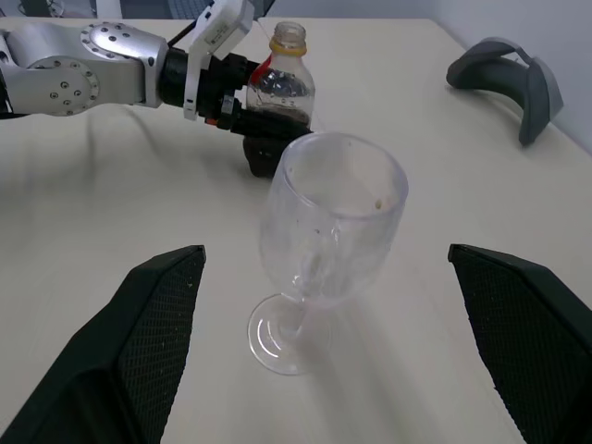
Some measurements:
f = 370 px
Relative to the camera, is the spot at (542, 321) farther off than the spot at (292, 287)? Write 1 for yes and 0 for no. 0
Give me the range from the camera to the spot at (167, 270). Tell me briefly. Looks like 7.8 cm.
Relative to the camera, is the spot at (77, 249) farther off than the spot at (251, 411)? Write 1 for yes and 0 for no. 1
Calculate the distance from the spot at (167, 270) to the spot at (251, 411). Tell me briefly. That's roughly 20.8 cm.
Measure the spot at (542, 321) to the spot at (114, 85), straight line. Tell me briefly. Around 34.1 cm, point to point.
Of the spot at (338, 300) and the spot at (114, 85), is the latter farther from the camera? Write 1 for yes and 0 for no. 1
